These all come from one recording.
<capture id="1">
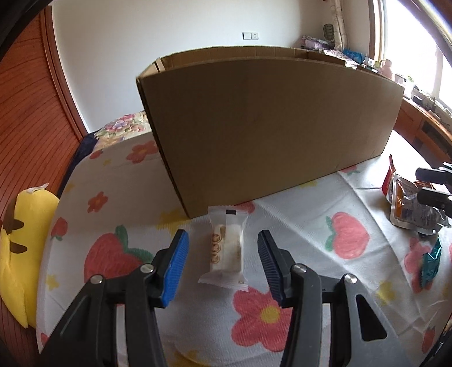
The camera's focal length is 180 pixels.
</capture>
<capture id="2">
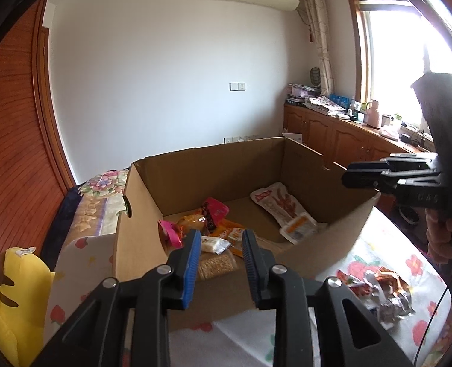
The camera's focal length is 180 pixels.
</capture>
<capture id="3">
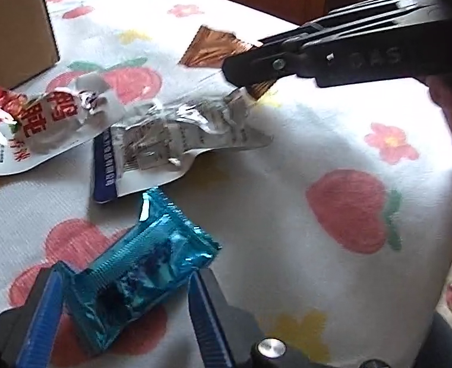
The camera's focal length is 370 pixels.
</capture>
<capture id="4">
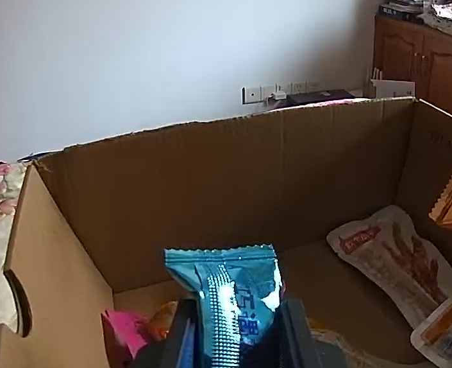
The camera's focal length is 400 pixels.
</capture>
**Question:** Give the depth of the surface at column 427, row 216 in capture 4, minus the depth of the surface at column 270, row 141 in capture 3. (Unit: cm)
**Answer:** 11.2

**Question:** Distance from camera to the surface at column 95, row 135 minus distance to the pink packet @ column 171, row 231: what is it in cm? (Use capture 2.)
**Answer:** 120.9

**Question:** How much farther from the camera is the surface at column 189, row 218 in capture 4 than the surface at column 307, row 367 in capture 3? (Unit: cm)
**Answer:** 21.3

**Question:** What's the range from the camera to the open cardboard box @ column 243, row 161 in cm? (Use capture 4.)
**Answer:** 27.7

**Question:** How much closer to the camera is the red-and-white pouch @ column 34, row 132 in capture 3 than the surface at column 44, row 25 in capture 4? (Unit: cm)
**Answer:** 131.4

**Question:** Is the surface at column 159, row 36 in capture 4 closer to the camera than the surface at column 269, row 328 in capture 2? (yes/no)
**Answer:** No

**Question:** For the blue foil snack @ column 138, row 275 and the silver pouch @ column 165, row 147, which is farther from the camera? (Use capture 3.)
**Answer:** silver pouch

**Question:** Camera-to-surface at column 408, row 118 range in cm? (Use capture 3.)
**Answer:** 22.2

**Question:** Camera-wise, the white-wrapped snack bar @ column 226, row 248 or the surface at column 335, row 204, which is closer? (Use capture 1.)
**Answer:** white-wrapped snack bar @ column 226, row 248

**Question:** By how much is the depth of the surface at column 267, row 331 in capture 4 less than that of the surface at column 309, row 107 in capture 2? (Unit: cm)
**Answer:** 146.9

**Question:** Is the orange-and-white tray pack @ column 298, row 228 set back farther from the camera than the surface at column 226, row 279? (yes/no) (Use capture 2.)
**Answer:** Yes

